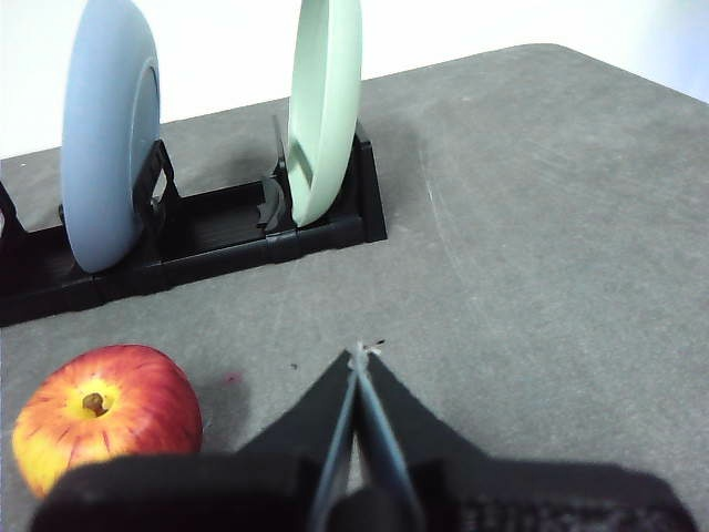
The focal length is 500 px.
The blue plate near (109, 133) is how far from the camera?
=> Approximately 285 millimetres.
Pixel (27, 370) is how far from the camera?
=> Approximately 320 millimetres.
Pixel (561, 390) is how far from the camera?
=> Approximately 247 millimetres.
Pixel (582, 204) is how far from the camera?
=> Approximately 376 millimetres.
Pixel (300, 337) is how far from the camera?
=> Approximately 307 millimetres.
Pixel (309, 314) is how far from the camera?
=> Approximately 324 millimetres.
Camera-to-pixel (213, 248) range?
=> Approximately 370 millimetres.
